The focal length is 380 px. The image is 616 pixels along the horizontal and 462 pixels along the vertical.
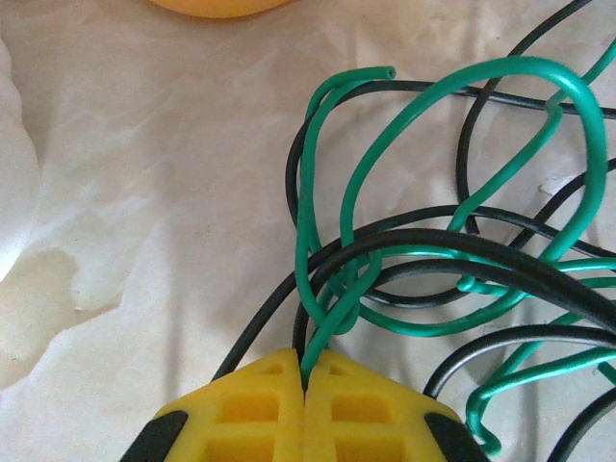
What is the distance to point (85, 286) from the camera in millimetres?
101

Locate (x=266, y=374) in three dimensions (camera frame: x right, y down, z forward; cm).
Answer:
(-0.7, 2.9, 7.8)

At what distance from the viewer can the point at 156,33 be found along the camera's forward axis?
12.6cm

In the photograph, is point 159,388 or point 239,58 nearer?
point 159,388

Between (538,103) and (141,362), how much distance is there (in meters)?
0.145

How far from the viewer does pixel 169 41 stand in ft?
0.412

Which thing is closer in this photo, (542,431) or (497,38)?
(542,431)

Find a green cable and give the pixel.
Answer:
(510, 64)

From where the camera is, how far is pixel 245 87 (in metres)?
0.122

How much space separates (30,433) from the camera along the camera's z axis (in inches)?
3.56

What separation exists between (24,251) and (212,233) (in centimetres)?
5.1

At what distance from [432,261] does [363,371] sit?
0.027 meters

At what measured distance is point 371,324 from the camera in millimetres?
102

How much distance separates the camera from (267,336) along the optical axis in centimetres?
10.0

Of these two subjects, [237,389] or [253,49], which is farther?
[253,49]

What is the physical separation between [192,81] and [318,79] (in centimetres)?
4.1

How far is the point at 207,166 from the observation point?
0.114 m

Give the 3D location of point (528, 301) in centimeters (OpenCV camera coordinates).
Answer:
(6.5, 1.9, 10.8)
